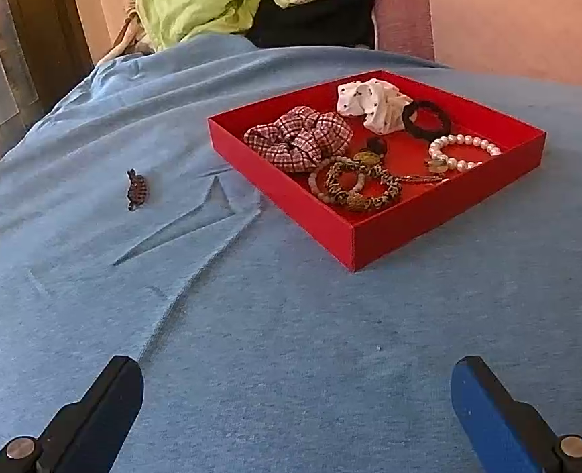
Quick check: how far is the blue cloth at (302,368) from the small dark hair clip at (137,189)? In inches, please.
Approximately 9.5in.
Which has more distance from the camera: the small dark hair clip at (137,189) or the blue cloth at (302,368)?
The small dark hair clip.
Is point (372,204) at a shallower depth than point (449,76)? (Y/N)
Y.
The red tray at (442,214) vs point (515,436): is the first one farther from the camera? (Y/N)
Y.
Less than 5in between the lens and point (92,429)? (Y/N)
Y.
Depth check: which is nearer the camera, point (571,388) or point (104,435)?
Point (104,435).
